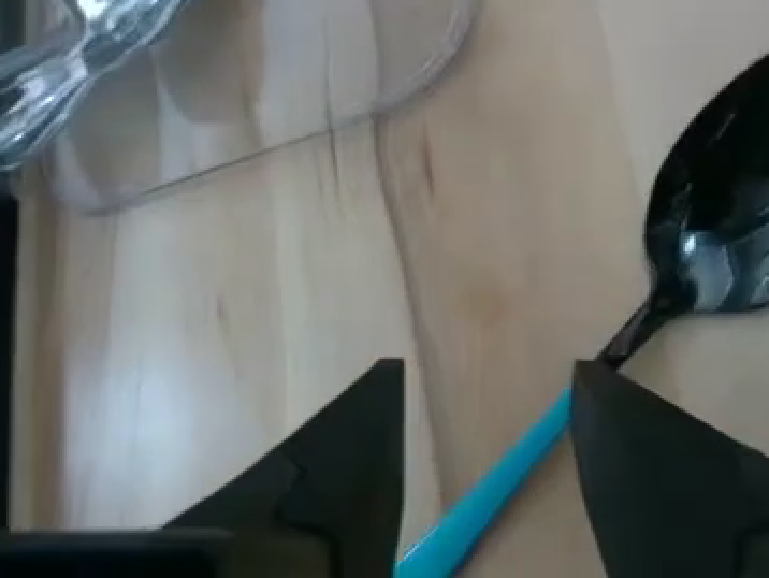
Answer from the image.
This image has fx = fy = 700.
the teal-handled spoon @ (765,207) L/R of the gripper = right
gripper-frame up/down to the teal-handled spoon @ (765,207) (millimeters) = up 25
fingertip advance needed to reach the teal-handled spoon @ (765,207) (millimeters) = 17
